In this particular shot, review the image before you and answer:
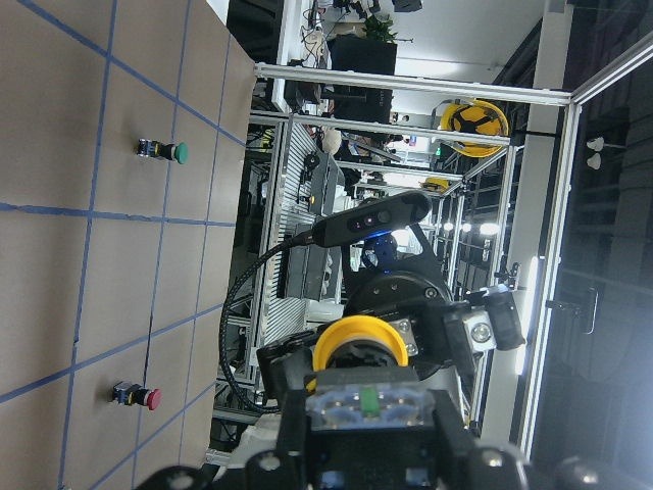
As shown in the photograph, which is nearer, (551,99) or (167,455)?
(167,455)

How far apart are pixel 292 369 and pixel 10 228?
1.630 ft

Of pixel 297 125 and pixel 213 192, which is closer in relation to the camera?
pixel 213 192

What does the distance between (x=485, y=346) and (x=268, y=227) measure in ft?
5.984

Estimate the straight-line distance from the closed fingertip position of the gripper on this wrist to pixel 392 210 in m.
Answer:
0.195

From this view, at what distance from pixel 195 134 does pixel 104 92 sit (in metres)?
0.350

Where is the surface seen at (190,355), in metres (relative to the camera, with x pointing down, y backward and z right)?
(0.278, -1.210, -0.356)

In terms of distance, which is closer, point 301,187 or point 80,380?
point 80,380

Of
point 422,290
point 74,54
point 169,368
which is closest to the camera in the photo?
point 422,290

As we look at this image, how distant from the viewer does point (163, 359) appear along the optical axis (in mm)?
1058

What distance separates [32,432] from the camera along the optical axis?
25.87 inches

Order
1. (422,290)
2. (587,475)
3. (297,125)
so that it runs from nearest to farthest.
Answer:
(587,475) < (422,290) < (297,125)

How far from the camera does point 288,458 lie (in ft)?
0.376

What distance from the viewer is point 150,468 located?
3.484 ft

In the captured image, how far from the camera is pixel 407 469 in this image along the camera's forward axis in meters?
0.127

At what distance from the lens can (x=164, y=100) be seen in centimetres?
90.3

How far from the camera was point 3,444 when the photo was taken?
60.6 cm

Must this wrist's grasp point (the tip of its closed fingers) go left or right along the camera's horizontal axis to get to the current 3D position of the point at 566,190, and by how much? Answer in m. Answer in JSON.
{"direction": "right", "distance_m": 0.654}

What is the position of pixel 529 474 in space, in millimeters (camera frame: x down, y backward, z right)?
(53, -110, 46)

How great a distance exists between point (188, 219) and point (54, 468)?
55.2 cm

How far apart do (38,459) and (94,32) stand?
618 mm

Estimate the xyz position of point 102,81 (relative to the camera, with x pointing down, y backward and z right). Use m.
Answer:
(-0.249, -0.709, -0.340)

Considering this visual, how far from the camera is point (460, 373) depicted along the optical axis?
0.234 metres

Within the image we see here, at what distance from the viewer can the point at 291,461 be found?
114mm

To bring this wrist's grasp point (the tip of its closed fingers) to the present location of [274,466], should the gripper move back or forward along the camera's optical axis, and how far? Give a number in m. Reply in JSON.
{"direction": "back", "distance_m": 0.050}

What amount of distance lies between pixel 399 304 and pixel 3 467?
626 millimetres

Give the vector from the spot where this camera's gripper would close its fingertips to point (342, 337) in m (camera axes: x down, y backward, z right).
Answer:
(-0.021, -0.033, -0.007)
